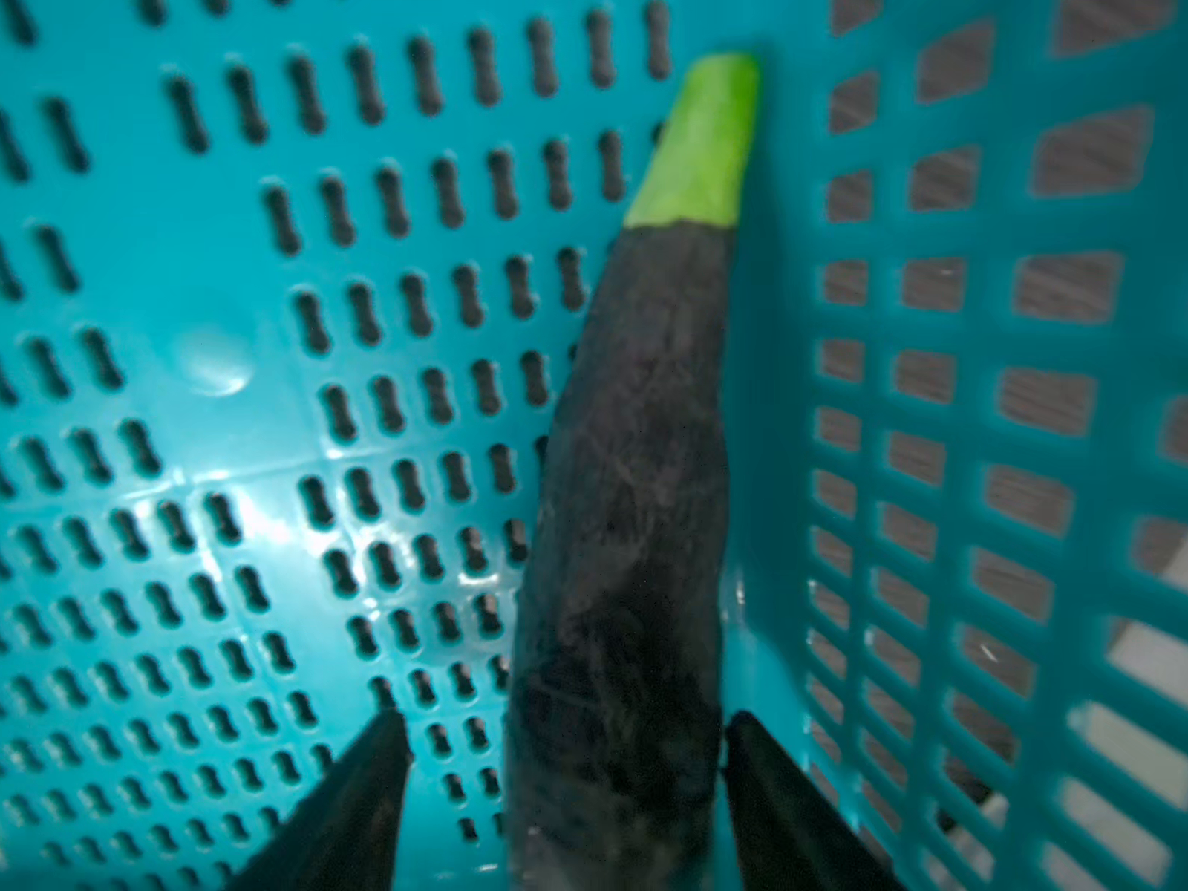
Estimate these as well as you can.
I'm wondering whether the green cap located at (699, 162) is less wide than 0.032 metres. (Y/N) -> Y
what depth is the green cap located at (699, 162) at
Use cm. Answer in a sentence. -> The green cap located at (699, 162) is at a depth of 7.5 centimetres.
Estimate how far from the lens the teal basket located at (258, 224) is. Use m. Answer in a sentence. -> From the viewpoint of this photo, the teal basket located at (258, 224) is 0.083 metres away.
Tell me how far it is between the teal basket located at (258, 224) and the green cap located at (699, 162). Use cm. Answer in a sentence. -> The actual distance between the teal basket located at (258, 224) and the green cap located at (699, 162) is close to 7.2 centimetres.
